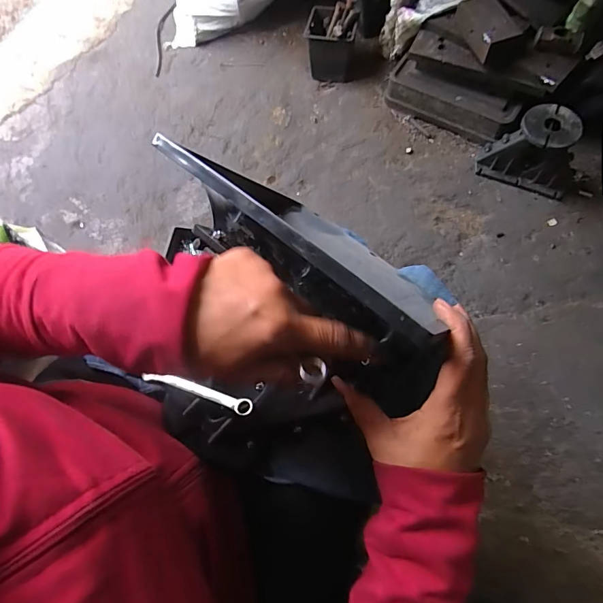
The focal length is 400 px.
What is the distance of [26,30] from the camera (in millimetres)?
1460

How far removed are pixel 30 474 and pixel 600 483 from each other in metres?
0.907

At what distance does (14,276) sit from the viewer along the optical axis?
0.271 meters

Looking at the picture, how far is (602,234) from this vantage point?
36.64 inches

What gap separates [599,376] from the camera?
2.677 feet

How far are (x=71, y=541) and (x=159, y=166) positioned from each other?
1.043m

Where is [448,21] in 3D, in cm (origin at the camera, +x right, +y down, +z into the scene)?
(35.7, -68.2, 97.9)

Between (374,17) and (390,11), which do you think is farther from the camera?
(374,17)

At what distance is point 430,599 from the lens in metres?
0.244

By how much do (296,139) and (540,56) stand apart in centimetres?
60.4

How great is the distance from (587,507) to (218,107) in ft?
4.152

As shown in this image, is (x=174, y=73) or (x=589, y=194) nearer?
(x=589, y=194)

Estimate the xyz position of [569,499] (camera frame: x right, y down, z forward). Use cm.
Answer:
(48.7, 36.1, 73.1)

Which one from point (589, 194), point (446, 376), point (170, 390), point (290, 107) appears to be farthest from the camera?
point (290, 107)

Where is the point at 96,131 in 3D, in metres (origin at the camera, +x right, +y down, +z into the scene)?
(-0.572, -0.475, 1.119)

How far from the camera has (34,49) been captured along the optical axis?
1.377m

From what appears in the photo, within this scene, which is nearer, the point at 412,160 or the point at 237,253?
the point at 237,253

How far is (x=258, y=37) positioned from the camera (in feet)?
4.054

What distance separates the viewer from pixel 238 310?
0.756 feet

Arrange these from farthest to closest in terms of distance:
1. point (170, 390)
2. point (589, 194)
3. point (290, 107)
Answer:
1. point (290, 107)
2. point (589, 194)
3. point (170, 390)

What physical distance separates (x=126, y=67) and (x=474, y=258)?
116.8 cm

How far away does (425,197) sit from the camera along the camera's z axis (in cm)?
99.4

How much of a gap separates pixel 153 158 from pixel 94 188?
0.174 m
